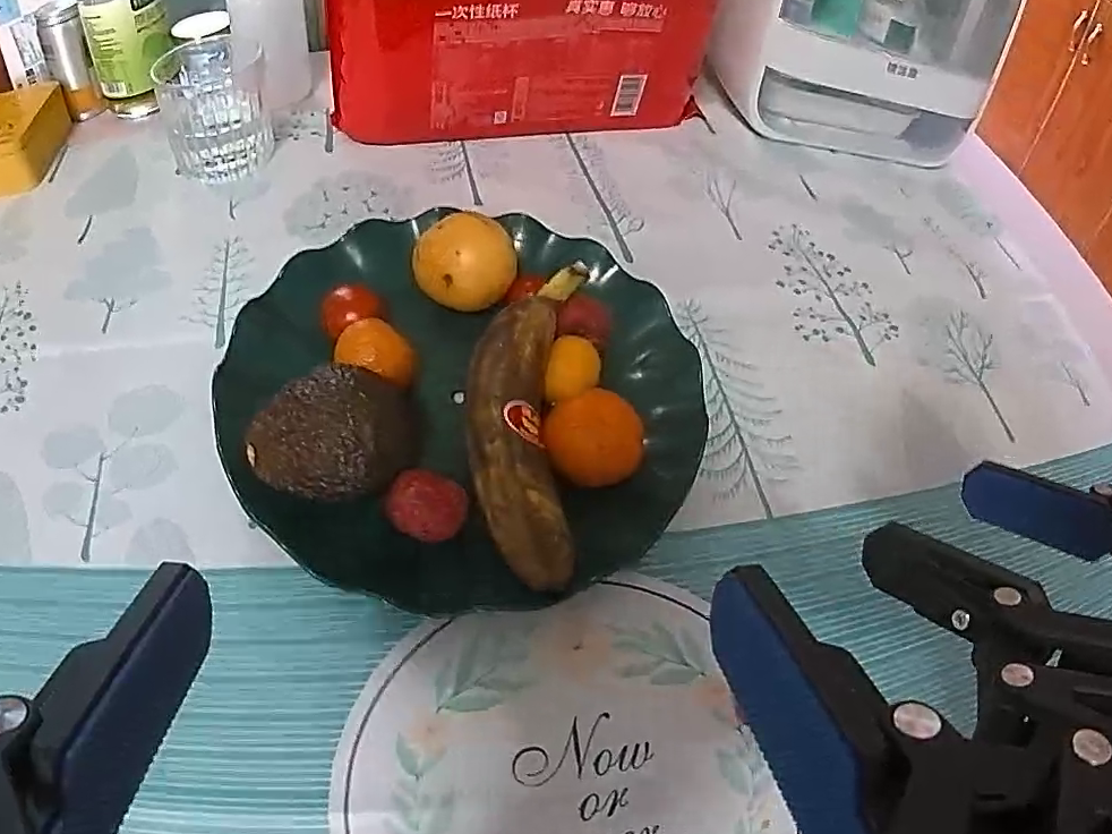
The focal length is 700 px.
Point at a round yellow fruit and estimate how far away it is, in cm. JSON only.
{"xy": [463, 262], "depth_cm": 35.2}
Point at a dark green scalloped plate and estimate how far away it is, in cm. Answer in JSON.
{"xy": [673, 345], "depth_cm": 35.1}
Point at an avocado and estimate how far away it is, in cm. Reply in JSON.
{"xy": [327, 435], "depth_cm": 27.6}
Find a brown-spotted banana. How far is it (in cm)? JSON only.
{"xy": [514, 458], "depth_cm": 29.0}
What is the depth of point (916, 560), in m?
0.137
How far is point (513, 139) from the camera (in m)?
0.503
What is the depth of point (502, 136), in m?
0.501
